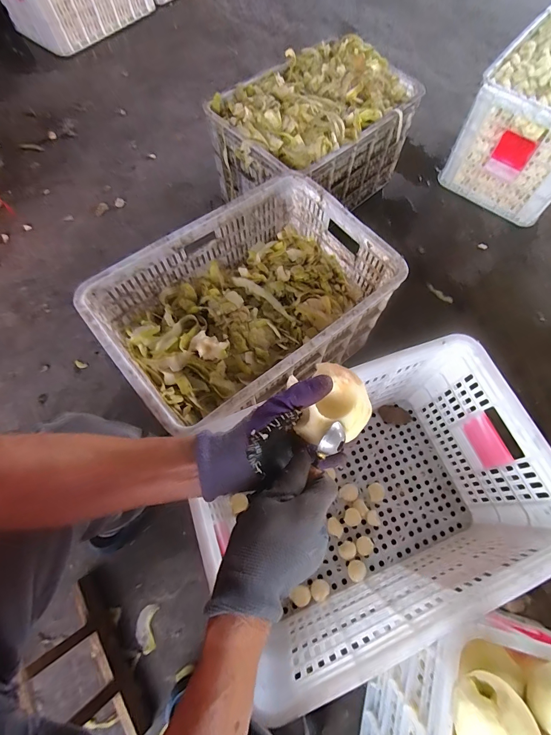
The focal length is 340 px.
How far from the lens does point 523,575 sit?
0.433m

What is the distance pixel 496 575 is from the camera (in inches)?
18.20

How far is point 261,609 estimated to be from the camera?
0.259 m

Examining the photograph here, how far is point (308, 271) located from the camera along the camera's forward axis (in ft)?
2.513

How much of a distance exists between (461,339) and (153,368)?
56.7cm

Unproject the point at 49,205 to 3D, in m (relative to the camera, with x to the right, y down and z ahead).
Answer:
(-0.691, -0.502, 1.079)

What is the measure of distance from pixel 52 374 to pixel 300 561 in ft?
2.749

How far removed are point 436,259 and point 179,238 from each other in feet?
2.498

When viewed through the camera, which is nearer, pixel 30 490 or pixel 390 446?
pixel 30 490

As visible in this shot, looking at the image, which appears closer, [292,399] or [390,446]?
[292,399]

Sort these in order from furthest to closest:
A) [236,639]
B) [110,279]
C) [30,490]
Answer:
[110,279]
[30,490]
[236,639]

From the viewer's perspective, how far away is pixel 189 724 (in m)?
0.238

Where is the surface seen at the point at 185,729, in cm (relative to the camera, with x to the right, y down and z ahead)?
(-6.0, 24.6, 23.9)

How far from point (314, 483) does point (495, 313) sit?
0.902 meters

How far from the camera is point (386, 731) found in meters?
0.524

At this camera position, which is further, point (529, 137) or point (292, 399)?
point (529, 137)

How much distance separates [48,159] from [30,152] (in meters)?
0.070

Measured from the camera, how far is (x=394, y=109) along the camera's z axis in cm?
84.7

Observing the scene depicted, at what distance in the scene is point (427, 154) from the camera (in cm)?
117.0

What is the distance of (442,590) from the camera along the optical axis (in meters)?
0.494

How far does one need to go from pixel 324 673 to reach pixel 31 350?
92.7 centimetres

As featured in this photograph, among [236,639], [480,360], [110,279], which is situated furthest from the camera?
[110,279]

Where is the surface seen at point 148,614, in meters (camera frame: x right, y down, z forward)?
(-0.243, 0.477, 0.680)
